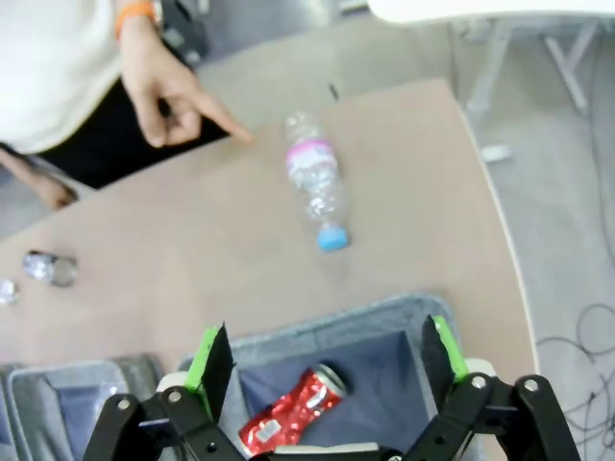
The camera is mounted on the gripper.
### Find the distance between the surface at (63, 150) and the surface at (561, 375). Roughly is fine.
1.64 m

### Estimate the real-world distance between the surface at (35, 48) and the surface at (80, 371). Roughly is fine.
0.46 m

### Which is farther from the spot the photo was taken from, the surface at (35, 48) or the surface at (80, 371)?
the surface at (80, 371)

### Camera distance of the surface at (561, 375)? Roughly is fine.
1.03 m

### What depth would a depth sensor at the camera report for the surface at (335, 229)? Roughly is fine.
0.38 m

### what's the real distance the surface at (433, 35) to the surface at (335, 229)
Roughly is fine.
1.62 m

### Which is the more distant of the surface at (433, 35) and the surface at (63, 150)?
the surface at (433, 35)

### How far from the camera would you say the surface at (314, 89) is? Roughly is fine.
1.54 m

